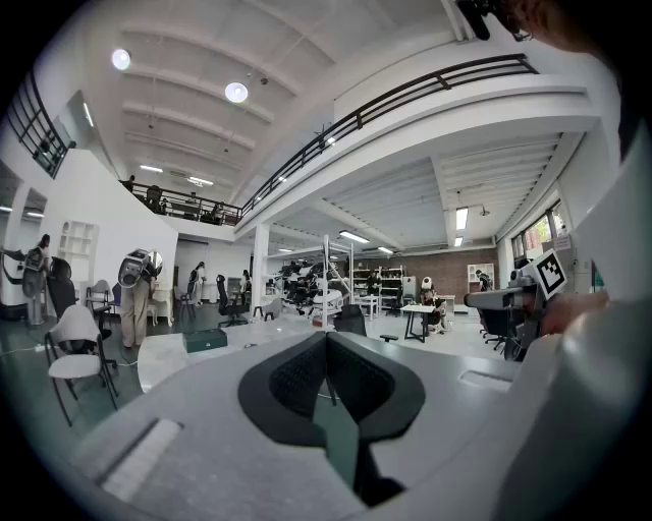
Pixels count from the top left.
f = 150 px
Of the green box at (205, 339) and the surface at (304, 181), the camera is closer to the green box at (205, 339).
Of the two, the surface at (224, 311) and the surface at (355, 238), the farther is the surface at (355, 238).
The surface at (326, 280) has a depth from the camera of 1.9 meters.
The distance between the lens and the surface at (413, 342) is 3.0 meters.
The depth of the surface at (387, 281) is 6.2 meters.
